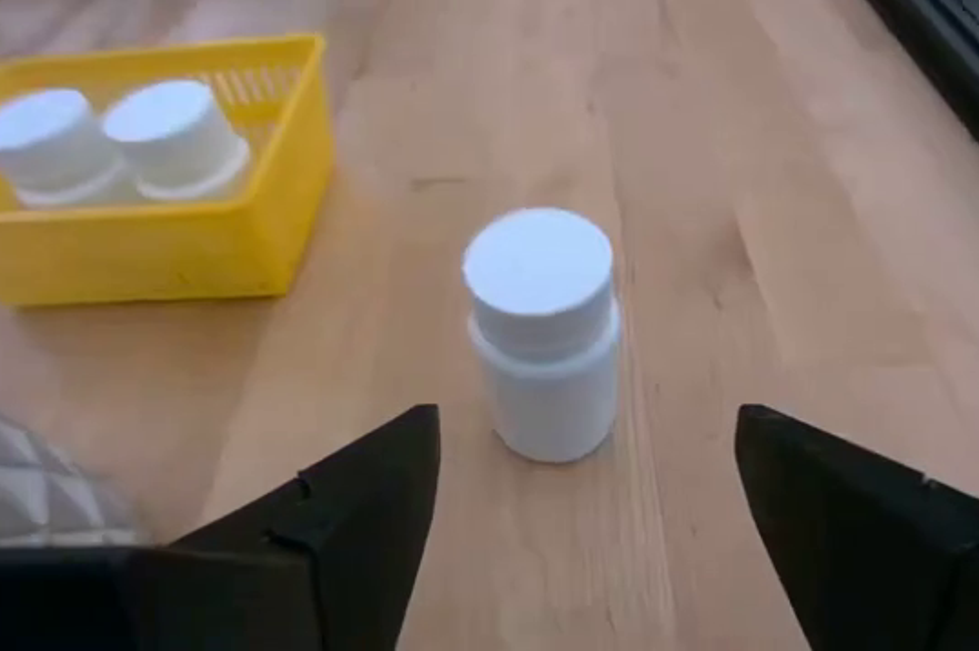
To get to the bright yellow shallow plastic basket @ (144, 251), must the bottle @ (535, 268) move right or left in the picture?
left
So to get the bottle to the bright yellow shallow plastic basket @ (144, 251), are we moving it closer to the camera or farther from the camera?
farther
